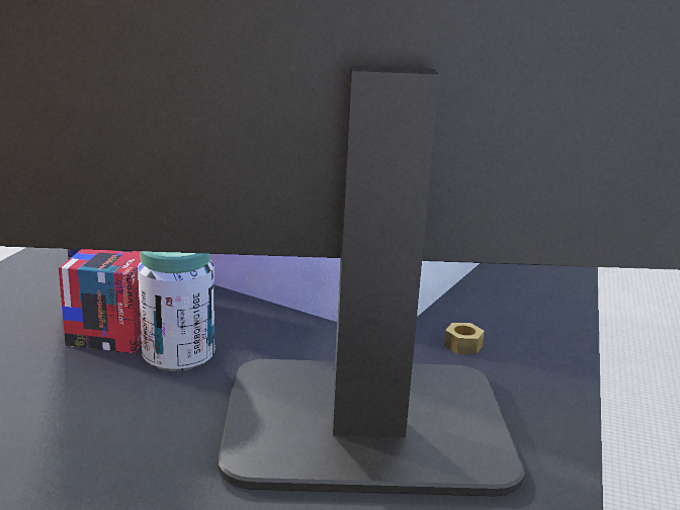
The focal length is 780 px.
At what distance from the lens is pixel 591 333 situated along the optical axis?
795 mm

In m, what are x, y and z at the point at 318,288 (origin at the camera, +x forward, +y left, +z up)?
(0.790, 0.022, -0.034)

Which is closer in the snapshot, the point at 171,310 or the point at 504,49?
the point at 504,49

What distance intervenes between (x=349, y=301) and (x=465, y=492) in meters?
0.15

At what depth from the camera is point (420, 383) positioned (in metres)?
0.67

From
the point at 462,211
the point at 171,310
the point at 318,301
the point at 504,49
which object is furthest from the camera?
the point at 318,301

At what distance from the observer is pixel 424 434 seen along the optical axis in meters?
0.60

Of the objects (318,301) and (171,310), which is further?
(318,301)

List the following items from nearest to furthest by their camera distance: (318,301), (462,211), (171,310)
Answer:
(462,211), (171,310), (318,301)

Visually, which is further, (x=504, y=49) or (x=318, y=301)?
(x=318, y=301)

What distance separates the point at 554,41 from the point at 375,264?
187 millimetres

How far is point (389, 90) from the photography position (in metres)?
0.50

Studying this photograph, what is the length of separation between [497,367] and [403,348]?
187mm

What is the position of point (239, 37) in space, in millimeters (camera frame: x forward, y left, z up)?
(507, 65, 141)

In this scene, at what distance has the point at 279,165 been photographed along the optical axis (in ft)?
1.77

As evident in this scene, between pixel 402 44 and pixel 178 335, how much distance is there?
313 mm

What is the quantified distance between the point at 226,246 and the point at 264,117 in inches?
3.83

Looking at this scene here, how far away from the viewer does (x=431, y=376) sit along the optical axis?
2.225 feet

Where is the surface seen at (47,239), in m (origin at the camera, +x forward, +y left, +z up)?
(0.554, 0.209, 0.011)

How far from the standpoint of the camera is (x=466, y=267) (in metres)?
0.92

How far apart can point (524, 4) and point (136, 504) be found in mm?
415

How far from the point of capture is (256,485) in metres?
0.54

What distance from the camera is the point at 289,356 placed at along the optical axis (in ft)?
2.36
